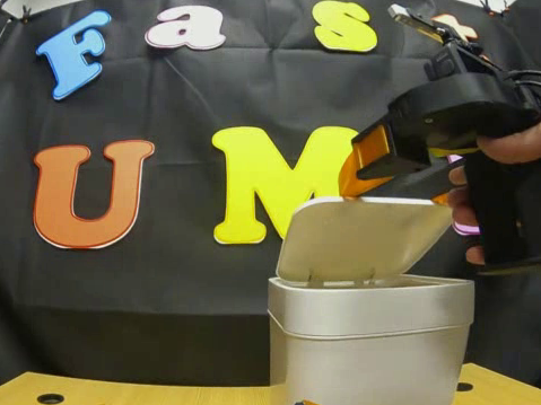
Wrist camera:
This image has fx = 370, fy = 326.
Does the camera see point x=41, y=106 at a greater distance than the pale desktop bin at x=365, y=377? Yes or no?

yes

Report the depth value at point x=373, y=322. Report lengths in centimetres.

Point x=373, y=322 sits about 27.1 cm away.

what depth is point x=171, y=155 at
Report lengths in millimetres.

It's roughly 795 mm from the lens.

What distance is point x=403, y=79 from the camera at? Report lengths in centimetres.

Somewhere near 95.1 cm.

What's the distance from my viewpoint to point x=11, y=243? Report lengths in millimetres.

Estimated at 689 mm.

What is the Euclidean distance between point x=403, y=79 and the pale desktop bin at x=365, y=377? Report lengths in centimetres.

Looks like 94.7 cm.

